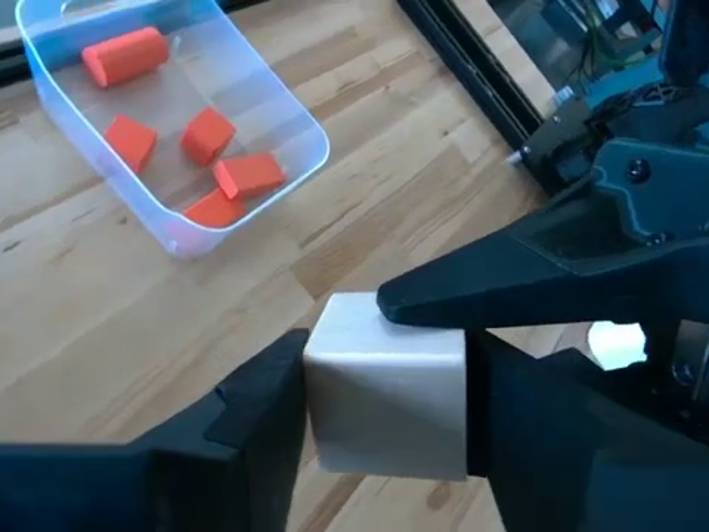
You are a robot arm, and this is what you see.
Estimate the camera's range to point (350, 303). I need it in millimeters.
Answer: 112
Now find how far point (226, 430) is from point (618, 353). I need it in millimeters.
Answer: 585
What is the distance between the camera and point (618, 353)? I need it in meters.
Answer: 0.546
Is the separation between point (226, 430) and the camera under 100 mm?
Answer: yes
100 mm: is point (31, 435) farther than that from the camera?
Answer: yes
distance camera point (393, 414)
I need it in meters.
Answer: 0.096
